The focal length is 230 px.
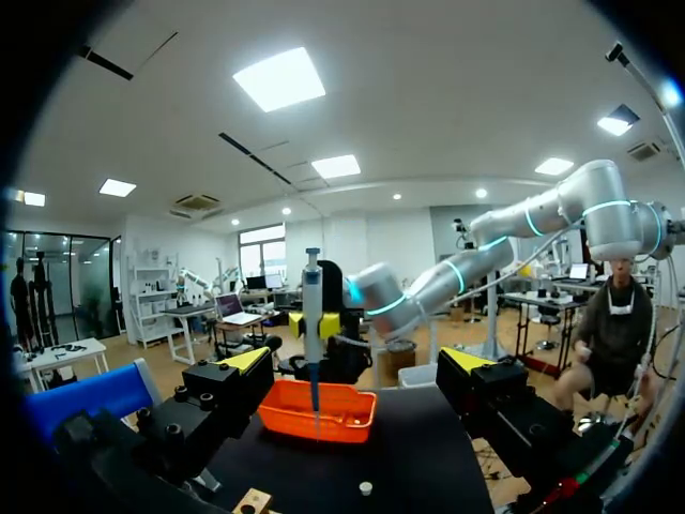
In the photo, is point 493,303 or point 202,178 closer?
point 493,303

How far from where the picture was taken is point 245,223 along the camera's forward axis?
513.6 cm

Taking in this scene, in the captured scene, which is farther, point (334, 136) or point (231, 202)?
point (231, 202)

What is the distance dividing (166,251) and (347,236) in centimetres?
422.0

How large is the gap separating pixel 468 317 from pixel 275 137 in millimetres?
4468

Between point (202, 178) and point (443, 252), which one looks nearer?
point (202, 178)

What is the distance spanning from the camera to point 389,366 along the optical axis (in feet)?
7.341

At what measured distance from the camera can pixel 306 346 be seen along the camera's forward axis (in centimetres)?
26.4

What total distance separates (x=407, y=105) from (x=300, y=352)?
11.001ft

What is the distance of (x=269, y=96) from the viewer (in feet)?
4.488

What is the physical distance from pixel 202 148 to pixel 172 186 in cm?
118.5

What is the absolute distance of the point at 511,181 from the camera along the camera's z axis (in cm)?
333.0

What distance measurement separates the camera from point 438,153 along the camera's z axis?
2724mm

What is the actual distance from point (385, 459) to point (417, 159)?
3355 mm

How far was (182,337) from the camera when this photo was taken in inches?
139.39

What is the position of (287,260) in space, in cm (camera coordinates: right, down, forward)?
(-169.1, -18.3, 560.9)

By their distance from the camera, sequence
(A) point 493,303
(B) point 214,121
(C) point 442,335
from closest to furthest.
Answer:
(B) point 214,121
(A) point 493,303
(C) point 442,335

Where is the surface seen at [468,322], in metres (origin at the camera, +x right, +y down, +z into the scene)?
(2.165, 1.042, 3.848)

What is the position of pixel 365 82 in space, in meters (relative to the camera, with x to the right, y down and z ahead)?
(0.094, -1.531, 1.420)

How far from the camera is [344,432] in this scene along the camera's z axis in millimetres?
399

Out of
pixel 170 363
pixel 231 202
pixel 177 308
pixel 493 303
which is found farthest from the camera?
pixel 231 202

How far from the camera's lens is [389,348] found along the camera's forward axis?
7.373 ft

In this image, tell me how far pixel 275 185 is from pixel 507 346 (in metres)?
4.229
